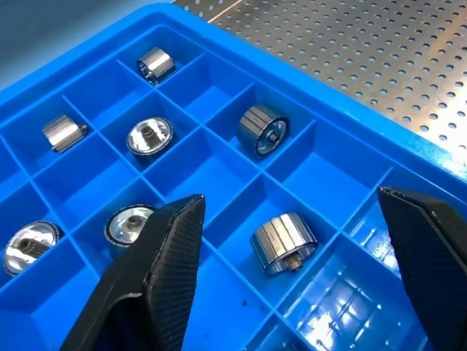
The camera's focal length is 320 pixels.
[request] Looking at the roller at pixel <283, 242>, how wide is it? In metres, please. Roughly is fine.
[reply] 0.03 metres
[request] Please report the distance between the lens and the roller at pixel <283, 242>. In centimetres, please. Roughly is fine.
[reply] 17 centimetres
